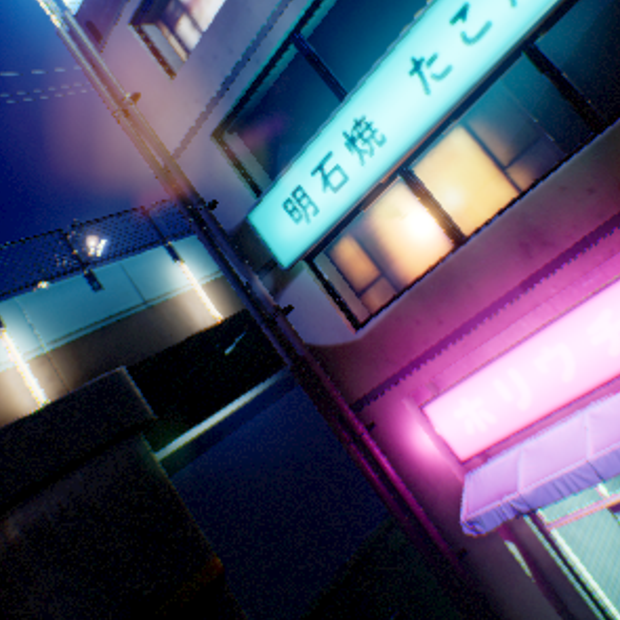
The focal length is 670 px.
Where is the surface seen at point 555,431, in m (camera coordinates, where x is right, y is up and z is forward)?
(3.74, -1.76, 10.66)

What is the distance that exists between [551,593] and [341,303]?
5701 mm

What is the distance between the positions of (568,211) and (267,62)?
224 inches

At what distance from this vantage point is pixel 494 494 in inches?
444

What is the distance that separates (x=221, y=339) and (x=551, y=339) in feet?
42.5

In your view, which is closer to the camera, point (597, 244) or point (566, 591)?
point (597, 244)

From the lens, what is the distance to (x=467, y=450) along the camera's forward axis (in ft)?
38.3

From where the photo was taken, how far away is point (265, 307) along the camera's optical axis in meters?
13.2

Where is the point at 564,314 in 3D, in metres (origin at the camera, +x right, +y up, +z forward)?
(3.67, 0.00, 9.82)

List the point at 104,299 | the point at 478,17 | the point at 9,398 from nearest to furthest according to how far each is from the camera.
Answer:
the point at 478,17, the point at 9,398, the point at 104,299

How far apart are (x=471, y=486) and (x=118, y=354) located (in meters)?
8.38

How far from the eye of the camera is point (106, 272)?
16705mm

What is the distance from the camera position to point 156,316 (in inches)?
669

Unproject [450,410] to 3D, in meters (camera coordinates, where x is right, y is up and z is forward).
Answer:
(2.34, -1.57, 11.60)

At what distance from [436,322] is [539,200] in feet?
8.88

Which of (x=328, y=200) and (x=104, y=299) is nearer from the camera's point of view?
(x=328, y=200)

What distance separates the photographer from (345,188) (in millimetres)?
11065

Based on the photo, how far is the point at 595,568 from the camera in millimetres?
12122

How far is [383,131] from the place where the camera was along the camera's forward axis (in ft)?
33.7

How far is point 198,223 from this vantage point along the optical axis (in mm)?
13124

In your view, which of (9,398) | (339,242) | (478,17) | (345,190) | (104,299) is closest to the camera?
(478,17)

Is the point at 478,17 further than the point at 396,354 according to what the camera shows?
No

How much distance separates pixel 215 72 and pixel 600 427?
341 inches
